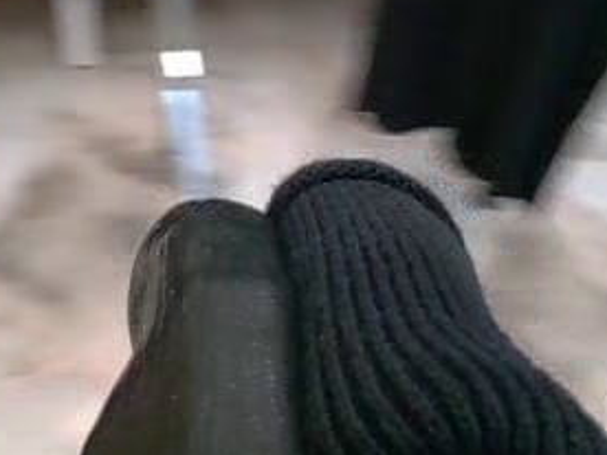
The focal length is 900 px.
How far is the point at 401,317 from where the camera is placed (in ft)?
0.22

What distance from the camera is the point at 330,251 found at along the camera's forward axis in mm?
75

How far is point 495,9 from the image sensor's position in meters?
1.00

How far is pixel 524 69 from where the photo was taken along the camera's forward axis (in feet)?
3.27

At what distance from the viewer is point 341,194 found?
0.266 ft

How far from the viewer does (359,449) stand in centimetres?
6.4

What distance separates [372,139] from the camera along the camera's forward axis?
1.35 meters

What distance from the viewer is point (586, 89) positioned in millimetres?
981
